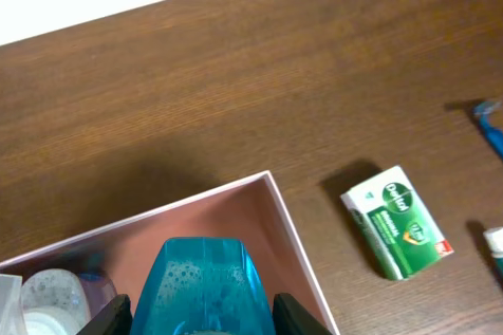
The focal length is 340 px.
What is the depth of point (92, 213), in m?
0.312
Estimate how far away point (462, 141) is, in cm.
34.3
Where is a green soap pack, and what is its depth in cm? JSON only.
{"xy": [388, 209], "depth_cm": 29.4}
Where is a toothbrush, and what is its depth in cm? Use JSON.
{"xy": [496, 136], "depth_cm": 33.8}
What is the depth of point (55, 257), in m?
0.235
